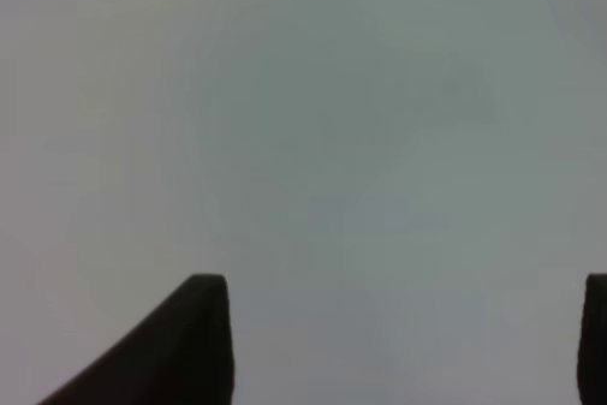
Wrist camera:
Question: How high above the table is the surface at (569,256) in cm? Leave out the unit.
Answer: 0.0

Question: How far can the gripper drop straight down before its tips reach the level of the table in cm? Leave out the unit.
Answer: 23.1

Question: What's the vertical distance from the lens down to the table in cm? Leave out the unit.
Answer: 35.1

